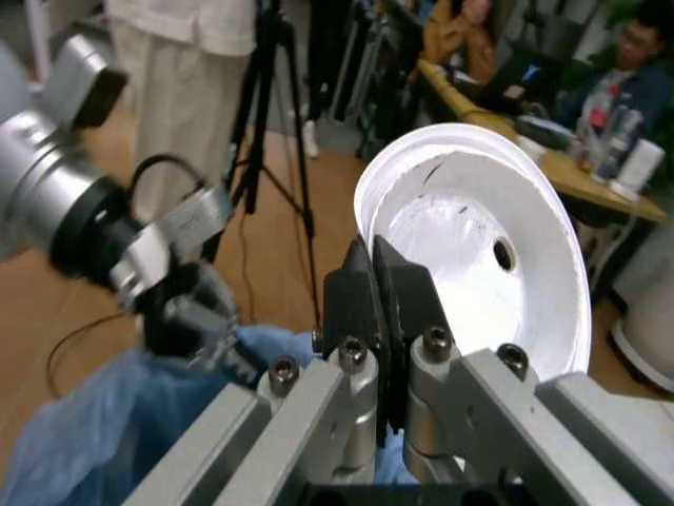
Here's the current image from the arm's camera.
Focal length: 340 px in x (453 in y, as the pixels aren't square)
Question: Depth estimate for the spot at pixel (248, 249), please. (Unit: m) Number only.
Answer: 1.68

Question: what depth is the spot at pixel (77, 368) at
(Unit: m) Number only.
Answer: 1.09

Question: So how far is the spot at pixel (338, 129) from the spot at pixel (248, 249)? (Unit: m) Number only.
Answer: 1.44

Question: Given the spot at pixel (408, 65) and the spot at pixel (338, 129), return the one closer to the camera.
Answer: spot at pixel (408, 65)

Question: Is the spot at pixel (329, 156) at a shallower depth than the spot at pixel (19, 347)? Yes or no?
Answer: No

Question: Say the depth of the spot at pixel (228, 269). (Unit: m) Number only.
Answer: 1.54

